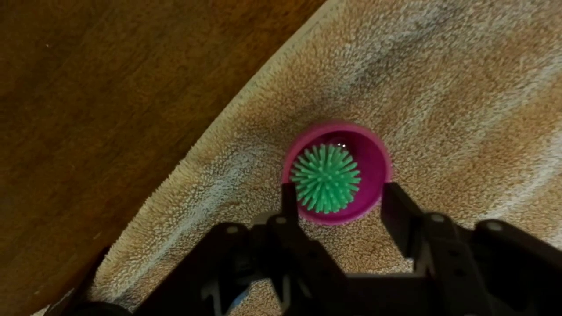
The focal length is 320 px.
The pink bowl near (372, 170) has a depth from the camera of 175 mm.
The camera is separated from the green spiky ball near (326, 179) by 169 mm.
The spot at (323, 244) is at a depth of 230 mm.
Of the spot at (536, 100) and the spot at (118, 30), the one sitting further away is the spot at (536, 100).
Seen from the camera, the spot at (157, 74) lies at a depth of 179 mm.
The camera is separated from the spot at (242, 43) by 176 mm.
